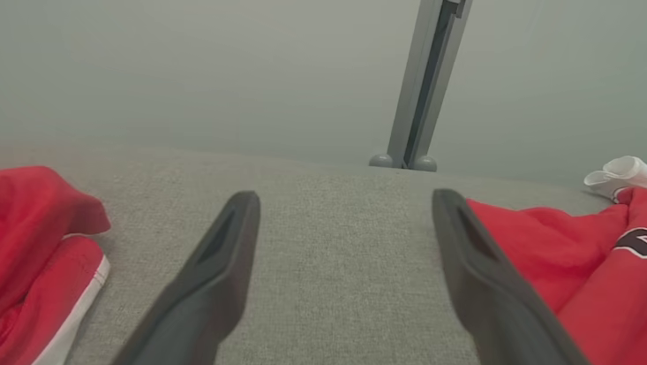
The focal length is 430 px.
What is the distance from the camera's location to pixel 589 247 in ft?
0.975

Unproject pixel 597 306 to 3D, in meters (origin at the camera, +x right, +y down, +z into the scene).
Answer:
(0.145, 0.066, 0.219)

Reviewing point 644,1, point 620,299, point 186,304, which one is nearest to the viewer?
point 186,304

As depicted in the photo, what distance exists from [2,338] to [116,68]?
54.7 centimetres

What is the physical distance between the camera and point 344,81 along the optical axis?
2.126 feet

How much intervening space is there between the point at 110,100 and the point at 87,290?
0.524 meters

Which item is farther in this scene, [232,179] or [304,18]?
[304,18]

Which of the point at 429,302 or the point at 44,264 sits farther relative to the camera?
the point at 429,302

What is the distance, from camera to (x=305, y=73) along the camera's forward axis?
0.642m

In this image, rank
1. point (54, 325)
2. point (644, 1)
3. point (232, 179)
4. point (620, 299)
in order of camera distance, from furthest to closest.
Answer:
point (644, 1) → point (232, 179) → point (620, 299) → point (54, 325)

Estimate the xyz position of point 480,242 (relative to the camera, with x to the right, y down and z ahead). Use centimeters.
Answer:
(3.2, 1.2, 8.6)

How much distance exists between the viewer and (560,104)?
0.664 meters

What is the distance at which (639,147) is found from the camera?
0.693m

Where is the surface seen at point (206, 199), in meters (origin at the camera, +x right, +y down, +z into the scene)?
(-0.086, 0.012, 0.326)

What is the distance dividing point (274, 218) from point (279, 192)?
0.040 metres

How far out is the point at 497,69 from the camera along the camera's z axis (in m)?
0.642

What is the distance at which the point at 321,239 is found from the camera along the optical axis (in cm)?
29.5

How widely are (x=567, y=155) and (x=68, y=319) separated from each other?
0.743m

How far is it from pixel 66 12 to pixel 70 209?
0.506 meters

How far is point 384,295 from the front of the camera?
0.829 ft

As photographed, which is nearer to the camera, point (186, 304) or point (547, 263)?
point (186, 304)

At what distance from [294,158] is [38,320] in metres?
0.538

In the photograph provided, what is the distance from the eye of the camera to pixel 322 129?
691 millimetres
